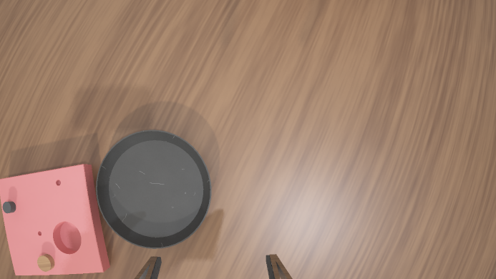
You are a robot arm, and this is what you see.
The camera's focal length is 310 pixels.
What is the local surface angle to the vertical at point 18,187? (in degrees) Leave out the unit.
90
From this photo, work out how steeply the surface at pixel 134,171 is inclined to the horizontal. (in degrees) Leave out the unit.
0
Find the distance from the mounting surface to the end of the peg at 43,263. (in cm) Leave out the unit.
0.7
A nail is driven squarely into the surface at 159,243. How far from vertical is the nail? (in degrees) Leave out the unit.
63
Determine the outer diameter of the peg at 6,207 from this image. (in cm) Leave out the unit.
1.1
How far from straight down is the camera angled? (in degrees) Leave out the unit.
8
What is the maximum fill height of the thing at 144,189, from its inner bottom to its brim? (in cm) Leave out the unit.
1.2
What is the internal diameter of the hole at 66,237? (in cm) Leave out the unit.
3.0
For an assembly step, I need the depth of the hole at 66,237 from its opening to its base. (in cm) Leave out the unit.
1.4
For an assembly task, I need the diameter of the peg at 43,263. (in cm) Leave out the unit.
1.5
